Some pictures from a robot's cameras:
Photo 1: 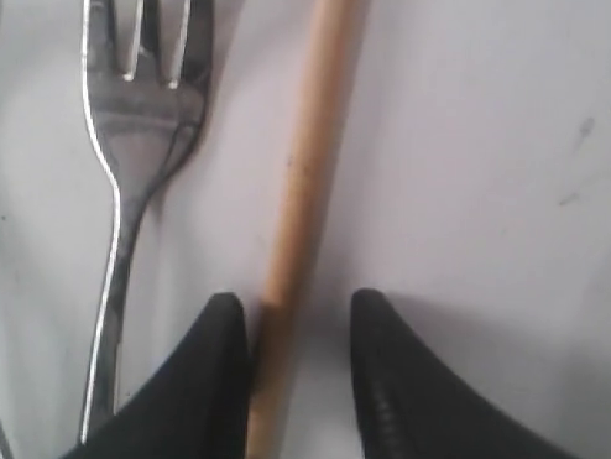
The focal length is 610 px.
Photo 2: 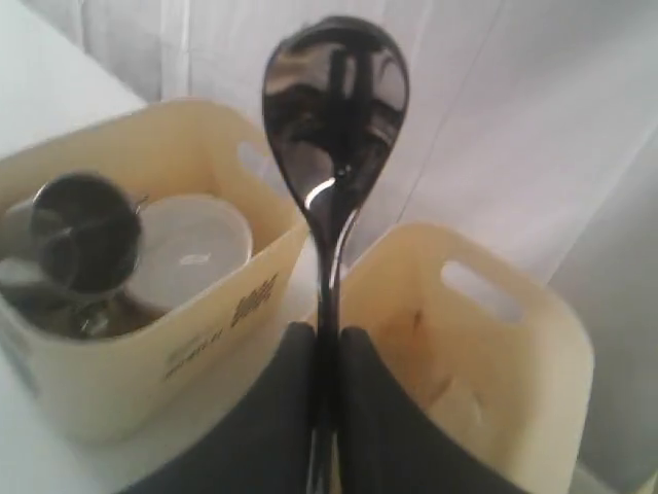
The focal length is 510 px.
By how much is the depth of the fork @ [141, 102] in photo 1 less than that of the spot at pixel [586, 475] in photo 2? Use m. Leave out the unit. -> 0.364
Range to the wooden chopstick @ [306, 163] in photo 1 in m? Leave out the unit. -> 0.119
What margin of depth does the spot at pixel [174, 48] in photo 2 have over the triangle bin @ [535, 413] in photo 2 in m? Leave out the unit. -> 0.310
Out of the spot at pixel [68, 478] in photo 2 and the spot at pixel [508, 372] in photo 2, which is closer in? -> spot at pixel [68, 478] in photo 2
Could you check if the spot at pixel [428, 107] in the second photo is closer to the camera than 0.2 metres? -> no
